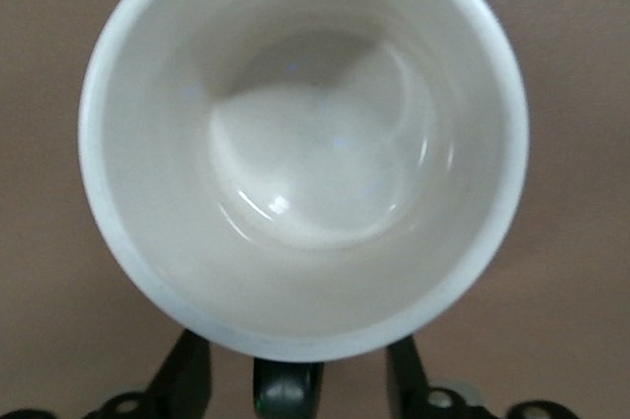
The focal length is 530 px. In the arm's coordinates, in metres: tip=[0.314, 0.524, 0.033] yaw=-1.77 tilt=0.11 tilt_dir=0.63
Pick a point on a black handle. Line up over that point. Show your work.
Black handle: pixel (287, 393)
Where the gripper would land: (296, 349)
Gap right in the image ≈ 0.001 m
Gap up in the image ≈ -0.003 m
Image right, in the arm's axes = (cos(yaw), sin(yaw)) = (cos(-1.77), sin(-1.77)) = (-0.198, -0.980)
Image up, in the arm's axes = (-sin(yaw), cos(yaw)) = (0.980, -0.198)
Move = gap right × image right + gap up × image up = 0.001 × (-0.198, -0.980) + (-0.003) × (0.980, -0.198) = (-0.003, 0.000) m
New position = tip + move = (0.314, 0.524) + (-0.003, 0.000) = (0.311, 0.524) m
Length of the move = √((-0.003)² + 0.000²) = 0.003 m
Lined up already (within 0.02 m)? 0.003 < 0.02, so yes
